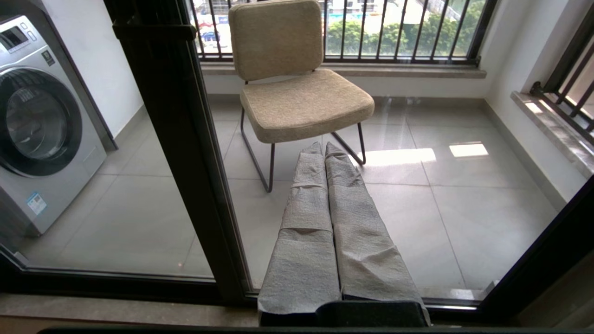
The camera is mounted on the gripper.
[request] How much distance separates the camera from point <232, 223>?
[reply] 3 ft
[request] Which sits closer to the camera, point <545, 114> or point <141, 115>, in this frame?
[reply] point <545, 114>
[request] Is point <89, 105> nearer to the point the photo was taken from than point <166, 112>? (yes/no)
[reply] no
